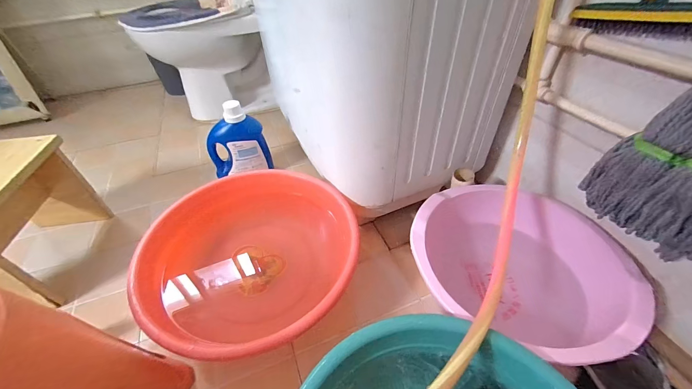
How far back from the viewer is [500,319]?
2.047 ft

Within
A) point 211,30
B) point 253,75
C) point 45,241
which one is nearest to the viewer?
point 45,241

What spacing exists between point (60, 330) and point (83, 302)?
396 mm

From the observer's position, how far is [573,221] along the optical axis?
655mm

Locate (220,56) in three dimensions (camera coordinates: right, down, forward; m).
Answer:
(-0.511, -0.559, 1.195)

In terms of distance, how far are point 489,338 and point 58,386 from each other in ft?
2.023

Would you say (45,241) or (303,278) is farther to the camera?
(45,241)

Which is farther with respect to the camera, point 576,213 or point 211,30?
point 211,30

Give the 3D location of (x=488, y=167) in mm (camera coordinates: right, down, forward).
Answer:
(430, -82, 889)

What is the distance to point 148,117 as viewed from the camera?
1.449 m

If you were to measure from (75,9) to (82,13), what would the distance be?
2.5 cm

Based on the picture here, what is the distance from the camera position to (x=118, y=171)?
1.098m

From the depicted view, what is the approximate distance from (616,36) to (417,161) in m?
0.403

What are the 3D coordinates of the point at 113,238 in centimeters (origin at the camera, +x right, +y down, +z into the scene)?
(-64.4, 12.3, 81.7)

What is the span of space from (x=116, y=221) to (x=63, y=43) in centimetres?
109.3

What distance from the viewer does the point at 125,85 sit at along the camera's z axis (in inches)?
60.68

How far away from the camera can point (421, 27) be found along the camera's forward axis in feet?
1.572

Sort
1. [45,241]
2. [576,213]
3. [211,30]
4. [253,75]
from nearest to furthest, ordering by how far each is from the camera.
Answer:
[576,213], [45,241], [211,30], [253,75]

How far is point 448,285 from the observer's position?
0.643 metres

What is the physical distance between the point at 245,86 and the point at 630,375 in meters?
1.495

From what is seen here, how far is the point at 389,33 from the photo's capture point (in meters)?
0.492

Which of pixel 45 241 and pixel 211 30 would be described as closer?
pixel 45 241

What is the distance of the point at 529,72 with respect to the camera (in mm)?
536
